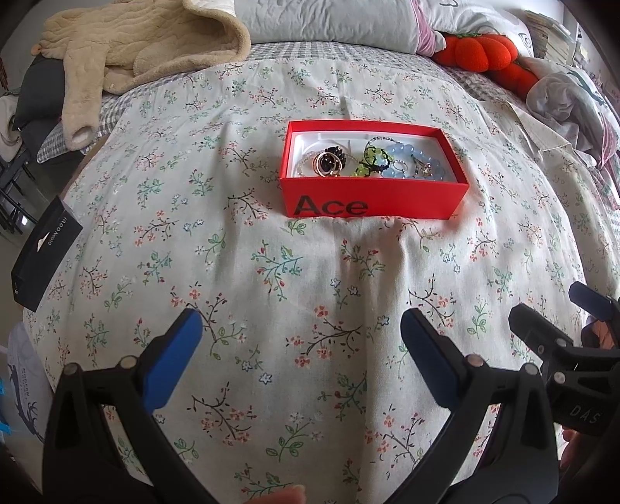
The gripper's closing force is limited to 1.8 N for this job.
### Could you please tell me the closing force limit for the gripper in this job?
The gripper's closing force is limited to 1.8 N.

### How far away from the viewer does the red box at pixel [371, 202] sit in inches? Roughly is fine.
Approximately 8 in

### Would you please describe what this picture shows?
A two-fingered gripper with blue pads reaches over a bed with a floral cover, where an open red box marked "Ace" holds bracelets and other jewellery, with a fuzzy tan garment, pillows and an orange-red plush item around it.

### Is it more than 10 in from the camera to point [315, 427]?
No

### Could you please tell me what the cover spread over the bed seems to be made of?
Woven fabric, possibly cotton

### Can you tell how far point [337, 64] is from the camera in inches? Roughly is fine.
Approximately 15 in

